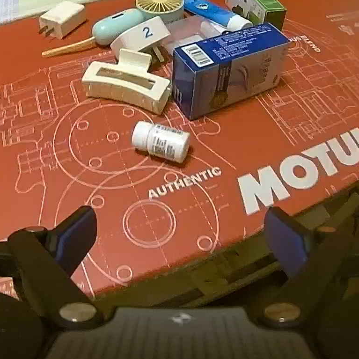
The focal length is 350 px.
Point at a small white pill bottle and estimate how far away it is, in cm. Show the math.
Pixel: (161, 142)
Edge pixels: (132, 133), (188, 149)
Size in the image = √((188 - 132)² + (149 - 133)²) = 58 px
True size ≈ 5.1 cm
Distance from the camera = focal length · true size / size in the image = 350 · 5.1 / 58 = 30.8 cm
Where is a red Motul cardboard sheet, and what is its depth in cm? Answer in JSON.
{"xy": [331, 92], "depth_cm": 38.8}
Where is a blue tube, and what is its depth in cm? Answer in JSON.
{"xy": [214, 11], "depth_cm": 45.7}
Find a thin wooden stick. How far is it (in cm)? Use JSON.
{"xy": [69, 48], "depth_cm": 40.0}
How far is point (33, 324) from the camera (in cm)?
5.3
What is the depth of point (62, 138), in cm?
32.2
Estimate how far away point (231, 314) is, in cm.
6.0
